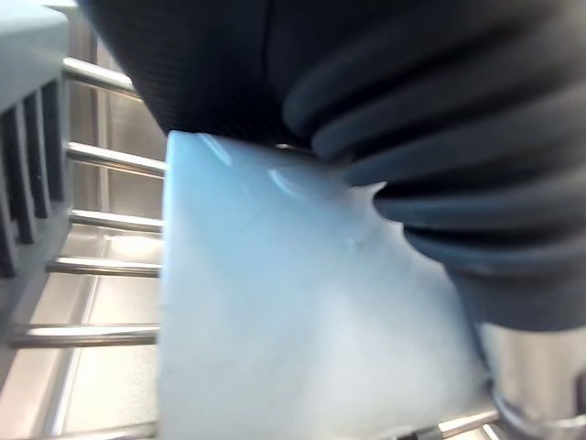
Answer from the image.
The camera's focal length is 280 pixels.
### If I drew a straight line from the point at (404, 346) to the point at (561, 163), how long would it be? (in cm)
Straight line: 5.6 centimetres.

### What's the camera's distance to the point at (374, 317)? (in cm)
It's 7.6 centimetres away.

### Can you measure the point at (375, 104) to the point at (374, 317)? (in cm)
Close to 5.3 centimetres.

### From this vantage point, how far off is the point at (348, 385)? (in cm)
It's about 7.7 centimetres away.

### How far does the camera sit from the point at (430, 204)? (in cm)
Roughly 6.3 centimetres.

